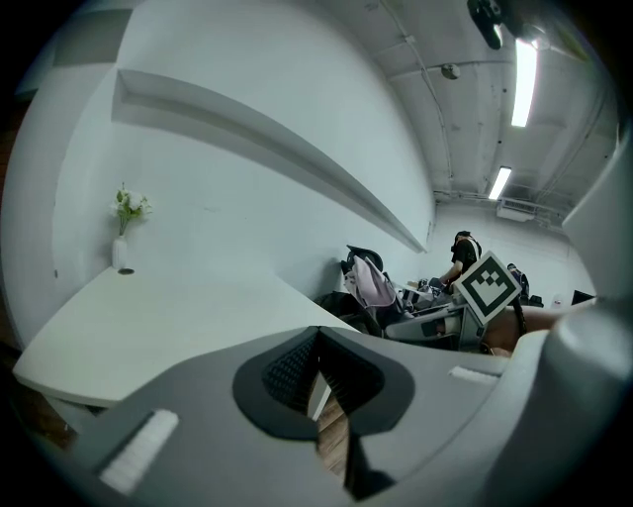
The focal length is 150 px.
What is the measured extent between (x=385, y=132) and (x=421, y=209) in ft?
5.872

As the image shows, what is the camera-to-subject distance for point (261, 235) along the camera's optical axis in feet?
2.447

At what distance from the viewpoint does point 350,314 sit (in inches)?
33.98

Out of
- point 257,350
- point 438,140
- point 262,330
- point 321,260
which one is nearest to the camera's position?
point 257,350

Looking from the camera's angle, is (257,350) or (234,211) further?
(234,211)

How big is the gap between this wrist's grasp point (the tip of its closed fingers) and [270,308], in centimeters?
41.2

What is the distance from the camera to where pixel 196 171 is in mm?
479

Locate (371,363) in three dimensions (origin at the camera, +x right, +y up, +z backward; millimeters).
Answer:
(27, -54, -60)

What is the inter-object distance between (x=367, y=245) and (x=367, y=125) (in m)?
1.073

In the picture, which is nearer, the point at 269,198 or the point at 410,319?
the point at 410,319

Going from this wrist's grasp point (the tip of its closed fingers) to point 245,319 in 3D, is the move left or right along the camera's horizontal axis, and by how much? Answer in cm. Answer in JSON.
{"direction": "left", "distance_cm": 20.1}

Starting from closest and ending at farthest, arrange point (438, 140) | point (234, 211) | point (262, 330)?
point (262, 330) → point (234, 211) → point (438, 140)

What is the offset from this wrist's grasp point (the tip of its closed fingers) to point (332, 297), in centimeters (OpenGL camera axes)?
(9.8, -24.2, -83.1)

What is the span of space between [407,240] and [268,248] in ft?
8.372

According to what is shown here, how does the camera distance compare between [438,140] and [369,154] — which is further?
[438,140]

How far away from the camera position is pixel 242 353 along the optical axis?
6.8 cm

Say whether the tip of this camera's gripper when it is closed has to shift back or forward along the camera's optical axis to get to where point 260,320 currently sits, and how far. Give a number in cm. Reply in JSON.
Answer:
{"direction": "forward", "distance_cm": 27.4}

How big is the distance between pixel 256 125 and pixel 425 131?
8.638ft

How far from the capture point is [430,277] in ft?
11.450

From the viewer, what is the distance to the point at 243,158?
596mm

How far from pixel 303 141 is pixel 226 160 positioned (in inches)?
14.70

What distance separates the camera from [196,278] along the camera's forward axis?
0.514 metres

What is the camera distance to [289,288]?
2.284 ft

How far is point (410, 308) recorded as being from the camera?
8.48 inches

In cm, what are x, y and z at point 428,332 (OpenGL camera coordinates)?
(14.9, -10.7, -15.7)

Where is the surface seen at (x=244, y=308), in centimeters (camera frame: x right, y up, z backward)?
(-22.2, -17.5, -42.1)

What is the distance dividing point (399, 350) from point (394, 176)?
1677mm
